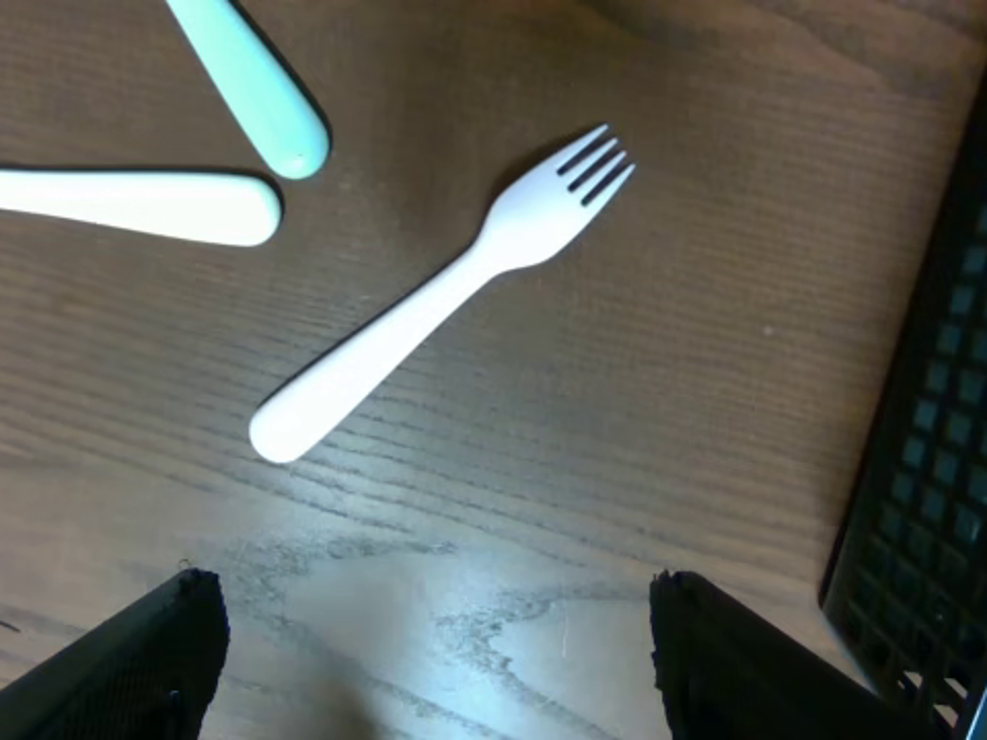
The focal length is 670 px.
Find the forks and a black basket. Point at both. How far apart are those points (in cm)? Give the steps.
Forks: at (426, 309), depth ≈ 22.7 cm
Black basket: at (983, 412), depth ≈ 18.5 cm
Offset across the image ≈ 16.0 cm
Depth offset = 22.7 - 18.5 = 4.2 cm
Straight-line distance = √(offset across the image² + depth offset²) = √(16.0² + 4.2²) = 16.5 cm
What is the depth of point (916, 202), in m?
0.218
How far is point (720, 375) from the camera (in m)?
0.231
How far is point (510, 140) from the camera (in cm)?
21.7
